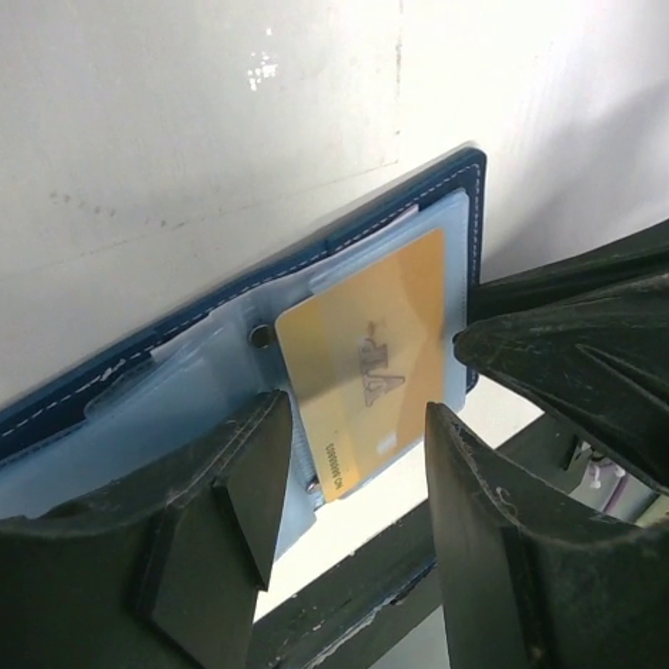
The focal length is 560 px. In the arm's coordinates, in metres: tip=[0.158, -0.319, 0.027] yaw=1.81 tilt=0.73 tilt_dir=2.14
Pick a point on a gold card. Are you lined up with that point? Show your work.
Gold card: at (363, 343)
Spot straight below the gripper: (327, 384)
Offset right in the picture ~ 0.013 m
Offset up in the picture ~ 0.008 m
Picture right, in the arm's axes = (cos(yaw), sin(yaw)) = (cos(1.81), sin(1.81)) = (-0.237, 0.972)
Picture up, in the arm's axes = (-sin(yaw), cos(yaw)) = (-0.972, -0.237)
Move = offset right * picture right + offset up * picture up = 0.013 * (-0.237, 0.972) + 0.008 * (-0.972, -0.237) = (-0.011, 0.011) m
Goal = tip + move = (0.158, -0.319) + (-0.011, 0.011) = (0.147, -0.308) m
Distance to move = sqrt((-0.011)**2 + 0.011**2) = 0.016 m
Lined up (within 0.02 m)? 0.016 < 0.02, so yes
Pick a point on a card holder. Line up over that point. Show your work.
Card holder: at (160, 388)
Spot straight below the gripper: (327, 384)
Offset right in the picture ~ -0.043 m
Offset up in the picture ~ 0.023 m
Picture right, in the arm's axes = (cos(yaw), sin(yaw)) = (cos(1.81), sin(1.81)) = (-0.237, 0.972)
Picture up, in the arm's axes = (-sin(yaw), cos(yaw)) = (-0.972, -0.237)
Move = offset right * picture right + offset up * picture up = -0.043 * (-0.237, 0.972) + 0.023 * (-0.972, -0.237) = (-0.012, -0.047) m
Goal = tip + move = (0.158, -0.319) + (-0.012, -0.047) = (0.146, -0.366) m
Distance to move = sqrt((-0.012)**2 + (-0.047)**2) = 0.049 m
Lined up already (within 0.02 m)? 0.049 >= 0.02, so no
